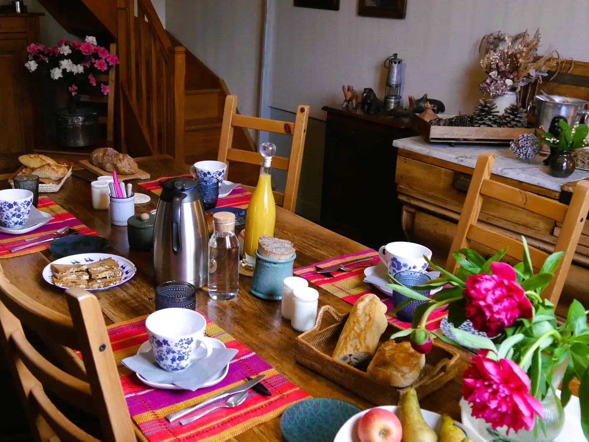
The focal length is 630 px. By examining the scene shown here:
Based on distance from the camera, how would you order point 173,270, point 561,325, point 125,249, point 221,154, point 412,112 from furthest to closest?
point 412,112 → point 221,154 → point 125,249 → point 173,270 → point 561,325

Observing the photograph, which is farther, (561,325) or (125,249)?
(125,249)

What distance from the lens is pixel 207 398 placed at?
106 cm

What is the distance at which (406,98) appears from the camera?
338 cm

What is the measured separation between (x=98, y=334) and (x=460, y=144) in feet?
6.96

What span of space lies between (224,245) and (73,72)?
10.6ft

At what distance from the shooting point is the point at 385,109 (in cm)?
324

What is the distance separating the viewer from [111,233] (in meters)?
1.81

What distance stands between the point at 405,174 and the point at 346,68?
1.16 metres

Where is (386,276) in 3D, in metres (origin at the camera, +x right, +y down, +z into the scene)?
(0.22, 0.13, 1.55)

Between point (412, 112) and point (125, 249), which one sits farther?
point (412, 112)

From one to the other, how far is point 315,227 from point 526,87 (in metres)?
1.44

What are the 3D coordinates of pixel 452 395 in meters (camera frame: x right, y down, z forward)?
(0.27, 0.30, 1.11)

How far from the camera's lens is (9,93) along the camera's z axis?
4362mm

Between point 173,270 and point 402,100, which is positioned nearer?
point 173,270

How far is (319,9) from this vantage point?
375 centimetres

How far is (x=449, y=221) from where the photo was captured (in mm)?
2587

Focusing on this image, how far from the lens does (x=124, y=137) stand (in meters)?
4.49

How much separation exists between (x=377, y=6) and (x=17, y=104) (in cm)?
263

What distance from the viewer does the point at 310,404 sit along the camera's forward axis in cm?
105

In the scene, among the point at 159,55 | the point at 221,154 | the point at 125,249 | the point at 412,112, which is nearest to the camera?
the point at 125,249

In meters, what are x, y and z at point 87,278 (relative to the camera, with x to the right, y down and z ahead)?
(-0.48, 0.14, 1.45)

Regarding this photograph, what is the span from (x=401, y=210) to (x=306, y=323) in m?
1.73
